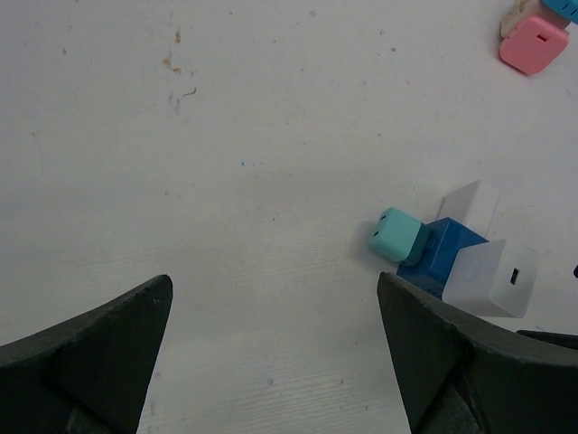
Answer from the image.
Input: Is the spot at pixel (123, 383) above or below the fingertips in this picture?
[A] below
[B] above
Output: A
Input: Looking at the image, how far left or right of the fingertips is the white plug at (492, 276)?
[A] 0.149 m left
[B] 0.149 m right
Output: B
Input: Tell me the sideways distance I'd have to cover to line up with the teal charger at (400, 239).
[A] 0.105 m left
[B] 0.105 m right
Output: B
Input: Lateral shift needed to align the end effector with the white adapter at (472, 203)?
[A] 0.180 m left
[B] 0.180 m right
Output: B
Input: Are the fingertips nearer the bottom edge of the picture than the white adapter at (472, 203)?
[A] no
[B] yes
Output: B
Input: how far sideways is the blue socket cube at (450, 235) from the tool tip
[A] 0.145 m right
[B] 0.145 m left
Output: A
